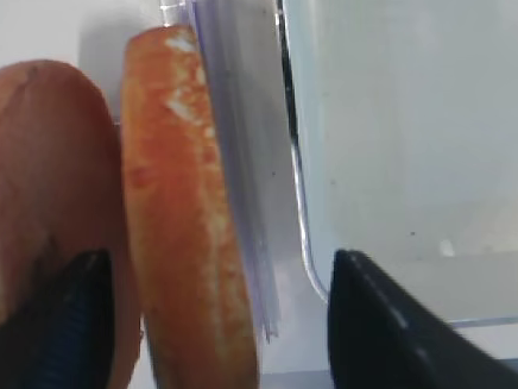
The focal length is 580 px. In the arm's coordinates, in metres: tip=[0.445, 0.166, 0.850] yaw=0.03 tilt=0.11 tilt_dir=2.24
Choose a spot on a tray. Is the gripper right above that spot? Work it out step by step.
Tray: at (429, 57)
Where the gripper would land: (221, 273)
Offset right in the image ~ 0.059 m
Offset up in the image ~ 0.035 m
Image right, in the arm's axes = (cos(yaw), sin(yaw)) = (cos(0.03), sin(0.03)) = (1.000, 0.030)
Image up, in the arm's axes = (-sin(yaw), cos(yaw)) = (-0.030, 1.000)
Move = offset right * image right + offset up * image up = 0.059 * (1.000, 0.030) + 0.035 * (-0.030, 1.000) = (0.058, 0.037) m
Goal = tip + move = (0.445, 0.166) + (0.058, 0.037) = (0.503, 0.203) m
Length of the move = sqrt(0.058**2 + 0.037**2) = 0.069 m
Lined up (within 0.02 m)? 0.069 >= 0.02, so no
